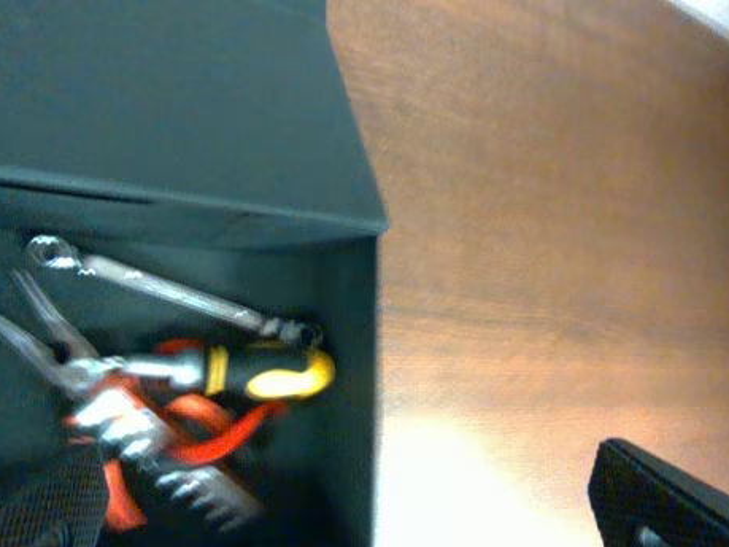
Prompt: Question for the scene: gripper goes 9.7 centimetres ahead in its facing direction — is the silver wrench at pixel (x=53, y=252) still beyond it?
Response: yes

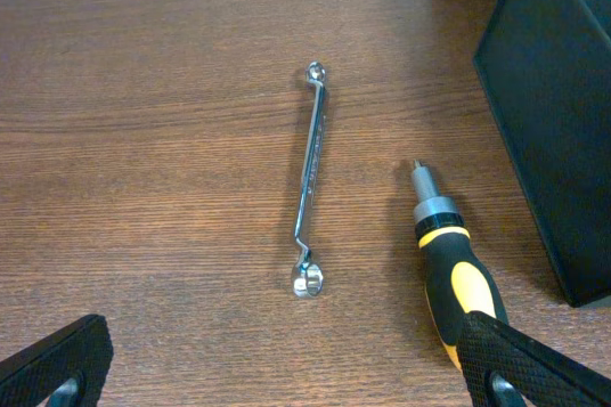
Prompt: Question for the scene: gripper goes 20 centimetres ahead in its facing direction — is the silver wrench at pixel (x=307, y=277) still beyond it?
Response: no

